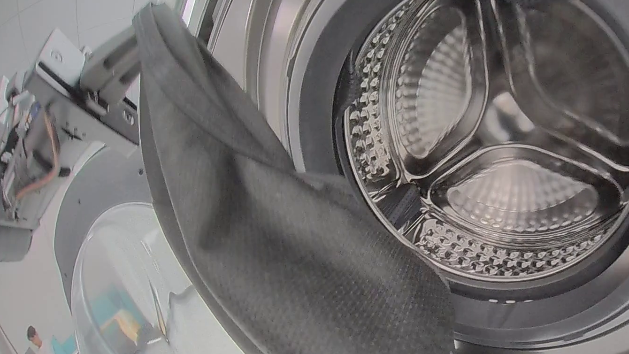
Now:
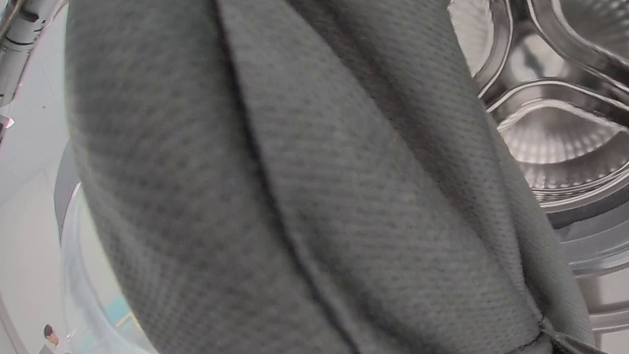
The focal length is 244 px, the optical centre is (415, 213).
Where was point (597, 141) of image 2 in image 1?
[561, 197]
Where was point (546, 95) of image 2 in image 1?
[515, 155]
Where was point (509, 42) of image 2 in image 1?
[485, 99]
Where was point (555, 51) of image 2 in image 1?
[525, 115]
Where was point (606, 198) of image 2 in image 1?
[544, 284]
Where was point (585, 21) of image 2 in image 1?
[560, 84]
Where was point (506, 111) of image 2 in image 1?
[478, 165]
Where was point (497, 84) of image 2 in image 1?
[474, 137]
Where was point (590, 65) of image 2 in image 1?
[558, 130]
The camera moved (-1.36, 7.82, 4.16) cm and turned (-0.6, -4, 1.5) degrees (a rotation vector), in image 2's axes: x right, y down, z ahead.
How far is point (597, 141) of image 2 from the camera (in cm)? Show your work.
In image 1: (561, 197)
Lens distortion: too large to triangulate
Depth by eye ≈ 34.3 cm
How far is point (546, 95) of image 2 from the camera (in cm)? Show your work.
In image 1: (515, 155)
Lens distortion: too large to triangulate
Depth by eye ≈ 33.8 cm
